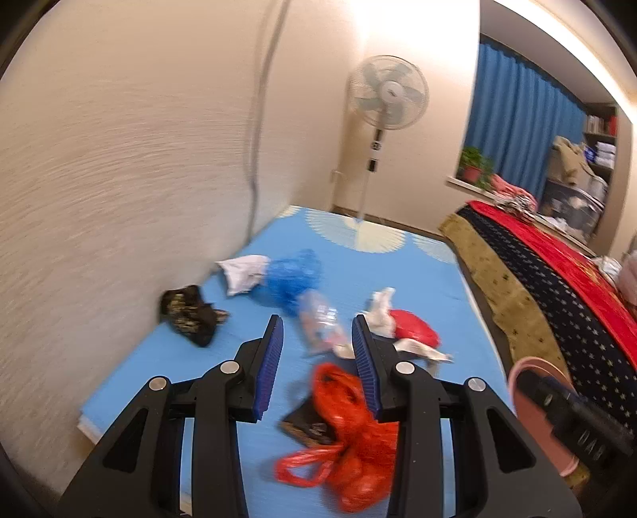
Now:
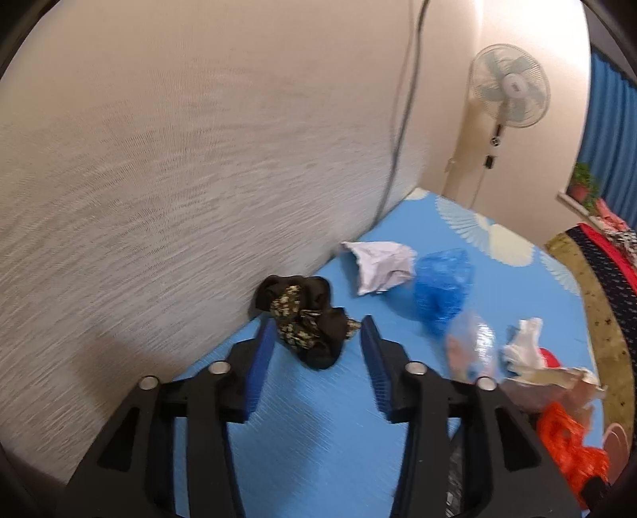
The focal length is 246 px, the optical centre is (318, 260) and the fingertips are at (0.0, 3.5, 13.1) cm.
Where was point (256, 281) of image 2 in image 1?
[155, 296]
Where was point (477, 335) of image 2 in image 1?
[317, 308]
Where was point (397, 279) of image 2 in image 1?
[255, 280]
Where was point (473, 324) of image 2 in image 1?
[312, 301]
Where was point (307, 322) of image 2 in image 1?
[189, 313]
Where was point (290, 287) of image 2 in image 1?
[178, 295]
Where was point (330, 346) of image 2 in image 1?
[208, 328]
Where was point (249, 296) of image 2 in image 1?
[152, 307]
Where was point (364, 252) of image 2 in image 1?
[231, 266]
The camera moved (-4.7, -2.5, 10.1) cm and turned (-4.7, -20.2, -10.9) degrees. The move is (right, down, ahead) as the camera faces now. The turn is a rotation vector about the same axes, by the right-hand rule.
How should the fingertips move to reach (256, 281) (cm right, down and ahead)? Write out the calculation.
Same point in image 1: (155, 296)
Lens distortion: large, but it has little effect on this depth
Corrected for the turn = (155, 296) rotated by (4.7, 20.2, 10.9) degrees = (258, 253)
Shift in y = 253 − 281 = -28 px
Pixels from centre = 253 − 260 = -7 px
Depth = (focal length × move down − pixels from centre × move ahead) / shift = (246 × (-2.5) − (-7) × 10.1) / (-28) = (-615 − (-70.7)) / (-28) = -544.3 / (-28) = 19.4 cm
Right of the camera ≈ -5.1 cm
Down from the camera ≈ 1.7 cm
From the fingertips = (right, down, depth) − fingertips = (-5.1, 1.7, 19.4) − (0.0, 3.5, 13.1) = (-5.1, -1.8, 6.3) cm
Between the fingers? no
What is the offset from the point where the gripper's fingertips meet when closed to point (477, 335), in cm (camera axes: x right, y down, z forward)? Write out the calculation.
Same point in image 1: (317, 308)
Lens distortion: too large to triangulate
Depth ≈ 17.2 cm
Right of the camera ≈ 13.6 cm
Down from the camera ≈ 6.4 cm
From the fingertips = (right, down, depth) − fingertips = (13.6, 6.4, 17.2) − (0.0, 3.5, 13.1) = (13.6, 2.9, 4.1) cm
Between the fingers? no
